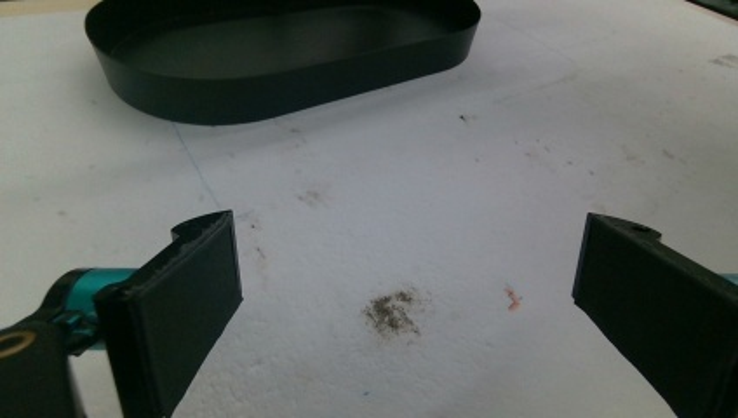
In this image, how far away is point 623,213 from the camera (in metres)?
0.22

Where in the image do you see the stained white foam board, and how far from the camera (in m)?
(453, 218), 0.200 m

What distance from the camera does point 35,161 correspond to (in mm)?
192

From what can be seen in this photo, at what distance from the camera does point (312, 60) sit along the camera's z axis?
0.956ft

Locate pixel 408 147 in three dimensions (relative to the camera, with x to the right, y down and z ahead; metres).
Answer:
(0.024, -0.038, 0.235)

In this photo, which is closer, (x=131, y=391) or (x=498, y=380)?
(x=131, y=391)

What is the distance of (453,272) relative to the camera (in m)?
0.18

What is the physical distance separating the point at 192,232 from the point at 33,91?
23.4cm

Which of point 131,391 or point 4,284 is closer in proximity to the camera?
point 131,391

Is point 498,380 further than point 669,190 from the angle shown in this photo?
No

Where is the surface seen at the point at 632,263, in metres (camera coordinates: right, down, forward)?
(0.056, 0.012, 0.079)

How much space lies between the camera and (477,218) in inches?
7.94

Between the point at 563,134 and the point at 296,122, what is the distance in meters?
0.18

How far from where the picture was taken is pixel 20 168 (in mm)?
188

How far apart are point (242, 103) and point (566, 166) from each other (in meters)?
0.20

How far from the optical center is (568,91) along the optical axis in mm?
308

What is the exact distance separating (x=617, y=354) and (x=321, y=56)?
0.27 m

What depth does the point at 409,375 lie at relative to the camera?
0.474 ft
